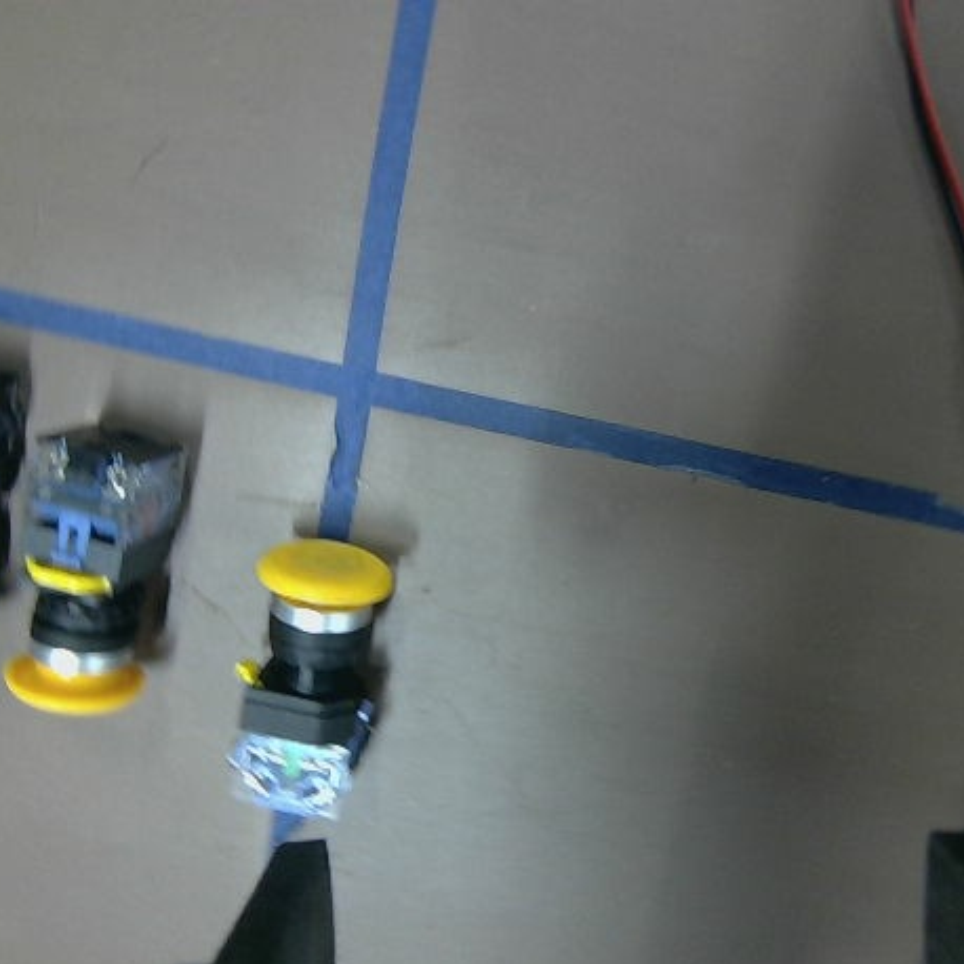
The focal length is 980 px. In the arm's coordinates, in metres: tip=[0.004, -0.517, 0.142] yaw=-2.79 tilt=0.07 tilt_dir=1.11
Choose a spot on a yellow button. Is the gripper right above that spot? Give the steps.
Yellow button: at (316, 573)
Going straight down, the gripper lands at: (610, 619)
Error right in the image ≈ -0.083 m
Error up in the image ≈ 0.023 m
Image right, in the arm's axes = (cos(yaw), sin(yaw)) = (cos(-2.79), sin(-2.79)) = (-0.939, -0.344)
Image up, in the arm's axes = (-sin(yaw), cos(yaw)) = (0.344, -0.939)
Move = error right × image right + error up × image up = -0.083 × (-0.939, -0.344) + 0.023 × (0.344, -0.939) = (0.086, 0.007) m
New position = tip + move = (0.004, -0.517) + (0.086, 0.007) = (0.090, -0.510) m
Length of the move = √(0.086² + 0.007²) = 0.086 m
Lined up (within 0.02 m)? 0.086 ≥ 0.02, so no
